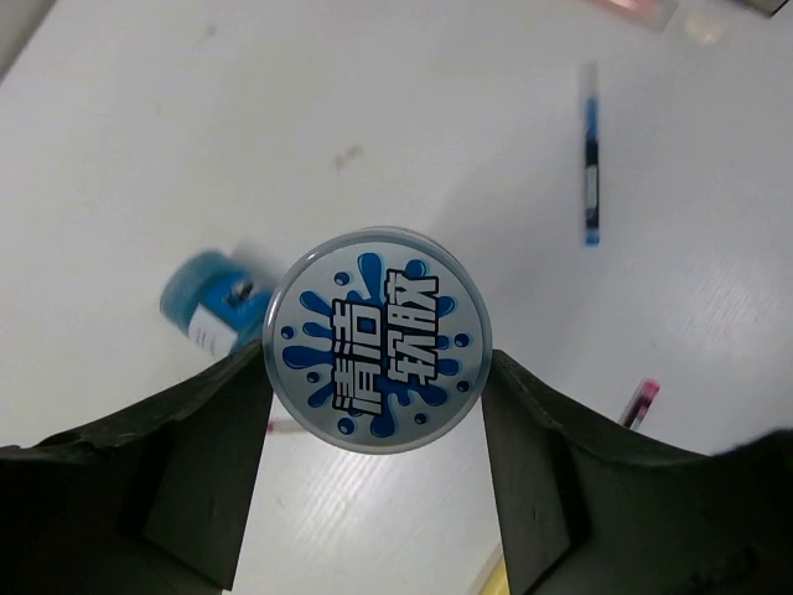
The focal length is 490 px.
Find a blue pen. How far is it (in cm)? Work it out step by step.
Pixel: (590, 71)
Opposite edges: (590, 63), (593, 246)
Apparent size = √((593 - 590)² + (246 - 63)²) = 183 px
Actual size ≈ 14.3 cm
Depth = focal length × actual size / apparent size = 490 × 14.3 / 183 = 38.3 cm
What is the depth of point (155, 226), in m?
0.41
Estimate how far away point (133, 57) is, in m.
0.42
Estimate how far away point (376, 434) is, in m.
0.13
